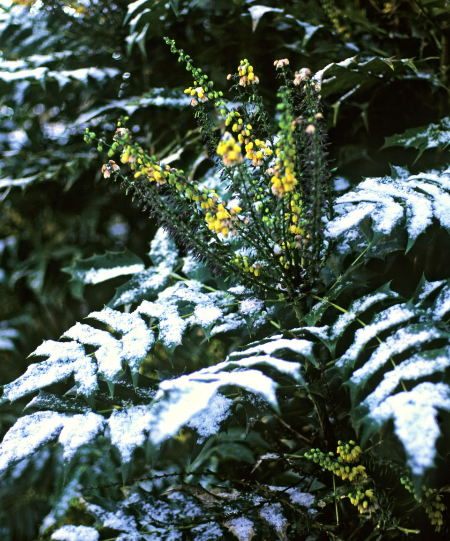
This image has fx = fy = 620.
Guess how far the yellow flower cluster at pixel (x=337, y=465) is from the lens. I need it in inches. Digits only.

17.7

